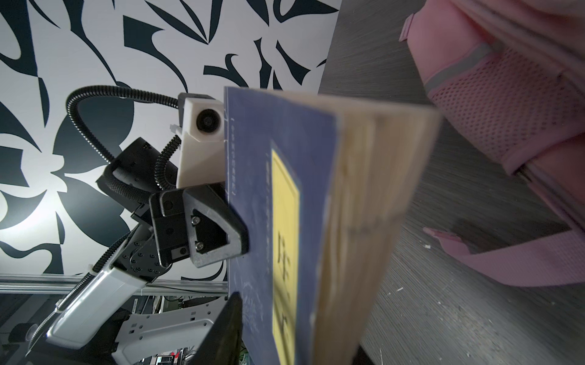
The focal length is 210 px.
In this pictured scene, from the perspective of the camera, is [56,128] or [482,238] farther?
[56,128]

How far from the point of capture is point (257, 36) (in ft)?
1.674

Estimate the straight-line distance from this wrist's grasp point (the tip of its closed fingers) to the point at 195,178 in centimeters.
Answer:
13.6

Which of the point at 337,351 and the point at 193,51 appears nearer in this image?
the point at 337,351

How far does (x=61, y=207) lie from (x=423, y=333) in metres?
0.808

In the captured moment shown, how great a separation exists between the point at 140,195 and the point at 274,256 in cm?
20.6

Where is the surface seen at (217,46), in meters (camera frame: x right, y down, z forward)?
(-0.156, -0.314, 0.502)

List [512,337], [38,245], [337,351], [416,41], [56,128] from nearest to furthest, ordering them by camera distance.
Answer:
[337,351] < [512,337] < [416,41] < [56,128] < [38,245]

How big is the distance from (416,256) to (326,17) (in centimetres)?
56.5

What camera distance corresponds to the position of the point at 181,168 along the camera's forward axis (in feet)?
0.600

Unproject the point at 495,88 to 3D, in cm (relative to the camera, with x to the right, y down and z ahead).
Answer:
(14.9, -6.1, 14.1)

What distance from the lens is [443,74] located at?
170mm

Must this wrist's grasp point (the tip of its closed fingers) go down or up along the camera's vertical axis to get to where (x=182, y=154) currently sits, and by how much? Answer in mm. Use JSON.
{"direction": "up", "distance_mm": 74}

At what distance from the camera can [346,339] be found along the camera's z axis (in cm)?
6.3

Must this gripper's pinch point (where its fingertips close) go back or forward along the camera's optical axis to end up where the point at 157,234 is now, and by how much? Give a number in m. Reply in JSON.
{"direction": "forward", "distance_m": 0.084}

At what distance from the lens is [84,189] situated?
0.543 meters

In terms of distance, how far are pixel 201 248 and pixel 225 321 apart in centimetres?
10.6

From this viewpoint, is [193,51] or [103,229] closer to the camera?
[193,51]

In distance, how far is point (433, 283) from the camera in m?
0.195

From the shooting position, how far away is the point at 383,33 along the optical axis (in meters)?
0.320

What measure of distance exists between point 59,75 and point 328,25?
64.2cm

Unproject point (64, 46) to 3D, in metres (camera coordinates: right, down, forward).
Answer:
(-0.469, -0.279, 0.443)

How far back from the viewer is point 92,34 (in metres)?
0.447

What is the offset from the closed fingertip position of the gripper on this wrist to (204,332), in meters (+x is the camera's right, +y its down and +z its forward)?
(-0.140, 0.206, 0.283)

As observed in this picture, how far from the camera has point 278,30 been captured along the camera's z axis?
0.516m

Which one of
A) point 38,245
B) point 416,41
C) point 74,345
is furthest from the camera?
point 38,245

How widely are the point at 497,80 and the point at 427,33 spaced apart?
0.087 metres
